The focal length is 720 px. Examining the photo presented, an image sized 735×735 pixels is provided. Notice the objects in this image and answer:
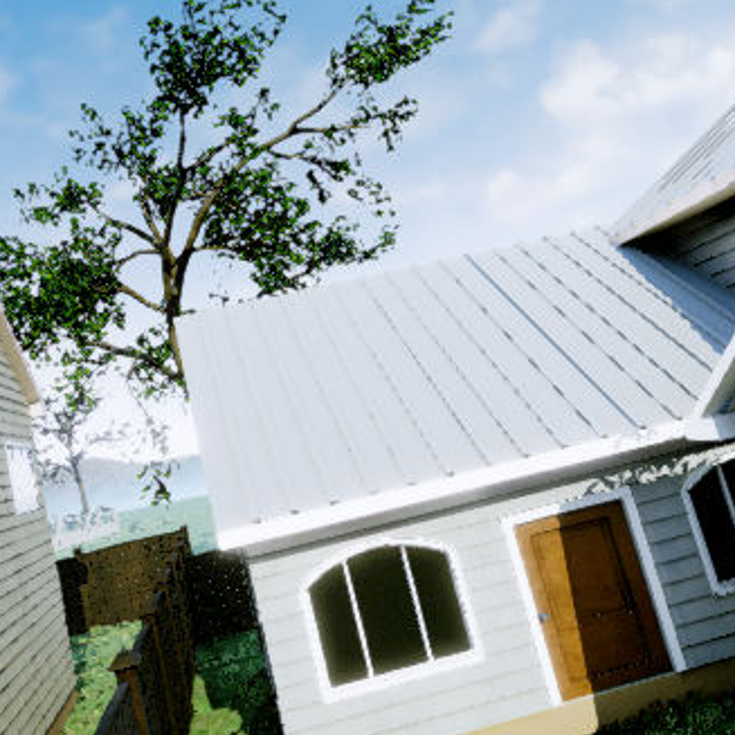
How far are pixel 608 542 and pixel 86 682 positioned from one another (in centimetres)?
1244

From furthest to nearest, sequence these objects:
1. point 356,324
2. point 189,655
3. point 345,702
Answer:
point 189,655, point 356,324, point 345,702

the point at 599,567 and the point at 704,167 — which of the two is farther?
the point at 704,167

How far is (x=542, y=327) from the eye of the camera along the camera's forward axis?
11141 mm

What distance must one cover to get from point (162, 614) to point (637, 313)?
874 centimetres

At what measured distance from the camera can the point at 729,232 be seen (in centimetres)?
1152

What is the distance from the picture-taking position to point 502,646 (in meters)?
9.19

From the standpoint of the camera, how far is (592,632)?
9.52 metres

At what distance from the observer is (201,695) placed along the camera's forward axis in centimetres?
1362

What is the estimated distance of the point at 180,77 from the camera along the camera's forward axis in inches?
738

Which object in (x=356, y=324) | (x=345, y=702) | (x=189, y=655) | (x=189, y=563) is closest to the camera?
(x=345, y=702)

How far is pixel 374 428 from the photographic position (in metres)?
9.52

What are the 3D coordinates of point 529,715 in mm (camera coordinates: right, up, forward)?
(1815, -4093, 9169)

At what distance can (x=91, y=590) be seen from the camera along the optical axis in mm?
22125

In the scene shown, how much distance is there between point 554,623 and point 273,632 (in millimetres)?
3441

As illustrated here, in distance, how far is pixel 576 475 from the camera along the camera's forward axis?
9.68 m

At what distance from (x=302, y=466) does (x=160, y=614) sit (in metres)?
4.28

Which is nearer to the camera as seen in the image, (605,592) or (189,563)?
(605,592)

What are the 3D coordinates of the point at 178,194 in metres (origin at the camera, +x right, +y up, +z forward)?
(-5.96, 5.42, 21.54)

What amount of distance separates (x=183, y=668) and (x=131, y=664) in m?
5.73

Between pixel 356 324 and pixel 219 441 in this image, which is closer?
pixel 219 441

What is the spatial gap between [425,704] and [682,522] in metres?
3.94

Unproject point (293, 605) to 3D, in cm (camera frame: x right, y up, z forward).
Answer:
(-94, -282, 870)
